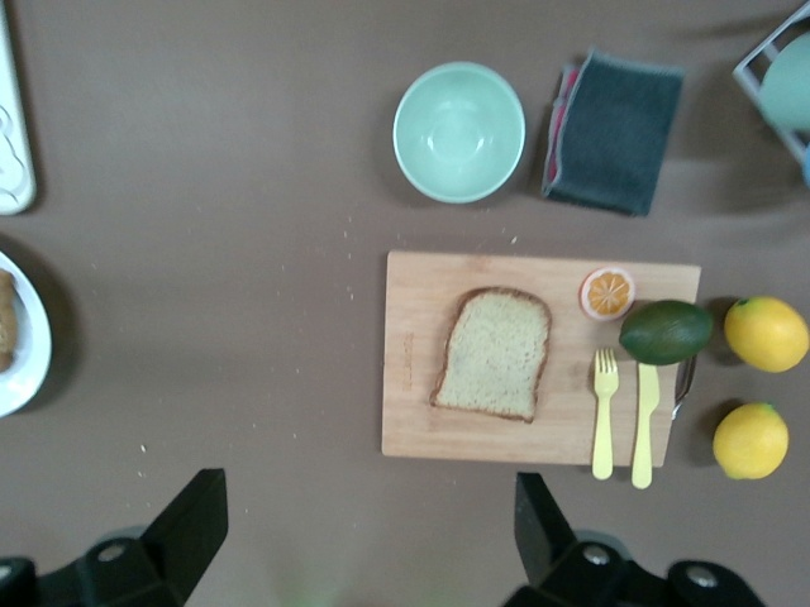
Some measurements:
i wonder if the plain slice @ [496, 350] is wider than 8 centimeters
Return a boolean. -> True
